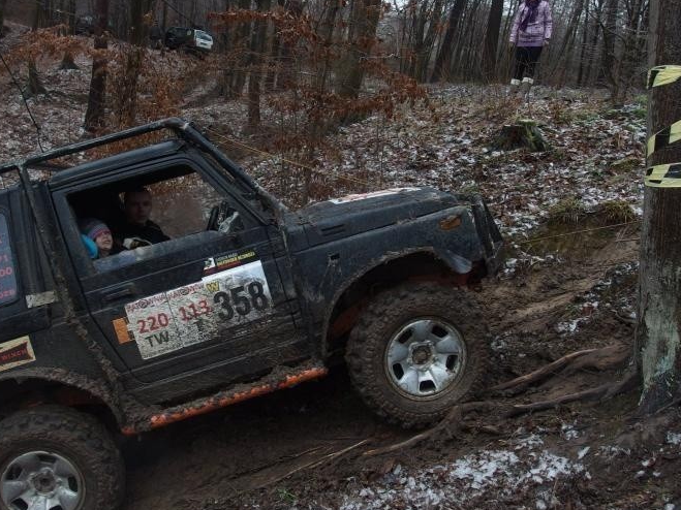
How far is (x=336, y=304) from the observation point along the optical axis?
13.6 ft

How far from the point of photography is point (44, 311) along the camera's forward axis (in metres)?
3.78

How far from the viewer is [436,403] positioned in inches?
165

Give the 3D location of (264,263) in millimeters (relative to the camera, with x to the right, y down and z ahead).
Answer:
(-481, 55, 4007)

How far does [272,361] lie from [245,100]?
533 centimetres

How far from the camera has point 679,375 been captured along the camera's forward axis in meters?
3.52

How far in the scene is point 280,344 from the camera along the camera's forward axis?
13.5 feet

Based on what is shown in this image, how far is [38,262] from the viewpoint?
3.81 meters

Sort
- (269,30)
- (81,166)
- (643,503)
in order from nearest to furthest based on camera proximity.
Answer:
1. (643,503)
2. (81,166)
3. (269,30)

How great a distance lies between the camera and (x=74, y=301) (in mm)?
3825

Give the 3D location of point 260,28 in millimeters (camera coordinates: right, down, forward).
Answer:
(-1504, -4282, 12012)

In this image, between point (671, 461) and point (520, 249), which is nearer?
point (671, 461)

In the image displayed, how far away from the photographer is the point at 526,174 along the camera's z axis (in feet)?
27.3

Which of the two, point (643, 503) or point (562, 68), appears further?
point (562, 68)

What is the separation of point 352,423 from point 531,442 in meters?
1.35

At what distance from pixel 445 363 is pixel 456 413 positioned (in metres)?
0.32

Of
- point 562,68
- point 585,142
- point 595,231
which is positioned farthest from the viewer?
point 562,68

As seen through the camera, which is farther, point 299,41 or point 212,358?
point 299,41

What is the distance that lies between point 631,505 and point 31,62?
33.3ft

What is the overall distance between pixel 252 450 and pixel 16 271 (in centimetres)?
200

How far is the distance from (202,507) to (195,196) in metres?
2.09

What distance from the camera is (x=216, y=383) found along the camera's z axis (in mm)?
4081

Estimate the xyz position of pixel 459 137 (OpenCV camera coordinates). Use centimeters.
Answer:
(190, -188, 1028)
